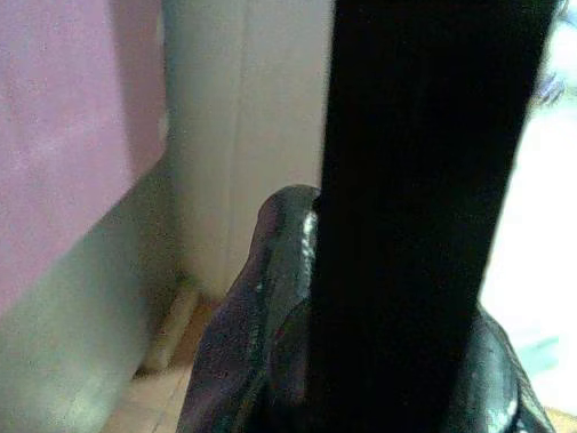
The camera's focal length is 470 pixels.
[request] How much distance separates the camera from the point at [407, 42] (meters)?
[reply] About 0.049 m.
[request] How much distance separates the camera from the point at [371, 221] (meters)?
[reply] About 0.053 m.
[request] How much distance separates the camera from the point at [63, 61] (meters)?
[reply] About 0.461 m.
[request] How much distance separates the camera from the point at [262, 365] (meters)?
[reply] About 0.062 m.
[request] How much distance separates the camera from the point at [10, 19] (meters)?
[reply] About 0.388 m.
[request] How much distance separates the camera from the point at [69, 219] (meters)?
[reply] About 0.524 m.
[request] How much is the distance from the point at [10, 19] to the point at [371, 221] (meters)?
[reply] About 0.442 m.
